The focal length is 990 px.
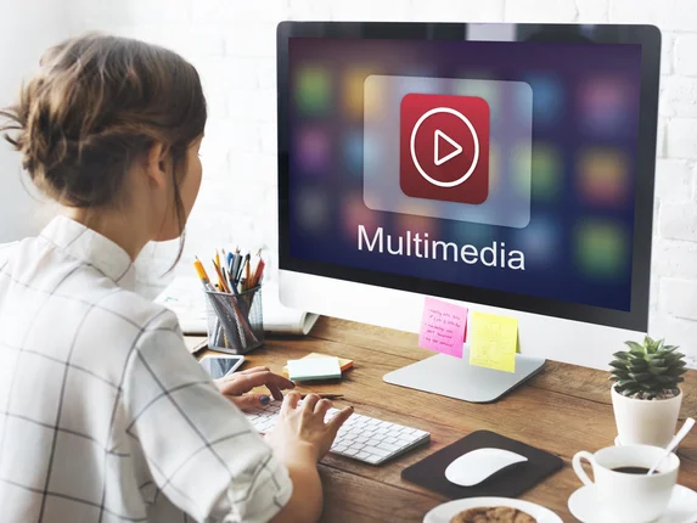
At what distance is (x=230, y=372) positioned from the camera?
153 cm

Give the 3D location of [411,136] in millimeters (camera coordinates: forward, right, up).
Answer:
(1408, 90, 177)

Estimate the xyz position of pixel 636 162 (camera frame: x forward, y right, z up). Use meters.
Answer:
(1.22, 0.35, 0.12)

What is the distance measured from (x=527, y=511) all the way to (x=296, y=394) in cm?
36

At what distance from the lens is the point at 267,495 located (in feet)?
3.18

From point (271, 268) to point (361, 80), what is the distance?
0.86 meters

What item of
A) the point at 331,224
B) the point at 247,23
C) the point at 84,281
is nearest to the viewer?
the point at 84,281

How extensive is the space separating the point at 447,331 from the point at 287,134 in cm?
40

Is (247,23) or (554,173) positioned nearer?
(554,173)

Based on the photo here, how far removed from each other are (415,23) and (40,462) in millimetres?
760

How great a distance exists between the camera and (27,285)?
1082 millimetres

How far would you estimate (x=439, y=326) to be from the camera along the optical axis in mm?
1463

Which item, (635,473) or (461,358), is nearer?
(635,473)

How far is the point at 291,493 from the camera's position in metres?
1.03

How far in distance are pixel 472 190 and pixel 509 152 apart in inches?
3.0

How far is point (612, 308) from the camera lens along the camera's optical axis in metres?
1.28

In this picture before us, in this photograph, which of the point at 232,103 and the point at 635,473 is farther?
the point at 232,103

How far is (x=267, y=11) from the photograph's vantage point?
2124mm

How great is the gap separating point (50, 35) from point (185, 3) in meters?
0.39

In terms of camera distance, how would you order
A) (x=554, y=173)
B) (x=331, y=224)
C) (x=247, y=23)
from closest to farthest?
(x=554, y=173) → (x=331, y=224) → (x=247, y=23)

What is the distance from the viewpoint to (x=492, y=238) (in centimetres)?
137

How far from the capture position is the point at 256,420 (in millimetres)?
1355

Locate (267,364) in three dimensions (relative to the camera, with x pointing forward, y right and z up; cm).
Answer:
(158, -13, -16)
